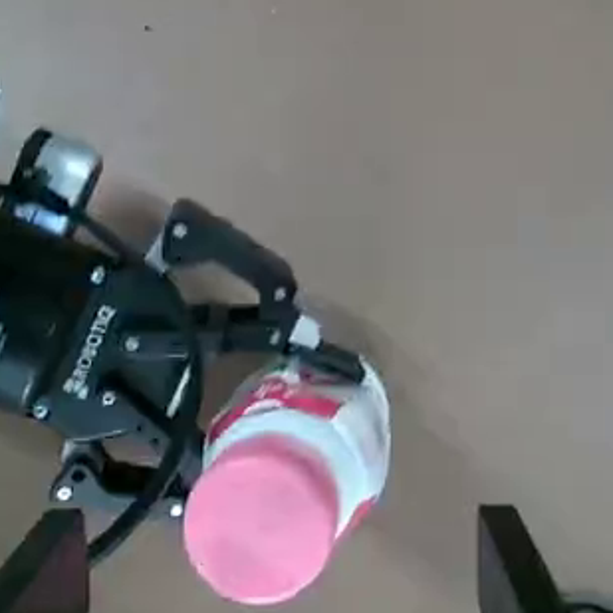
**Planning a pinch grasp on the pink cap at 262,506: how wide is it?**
roughly 49 mm

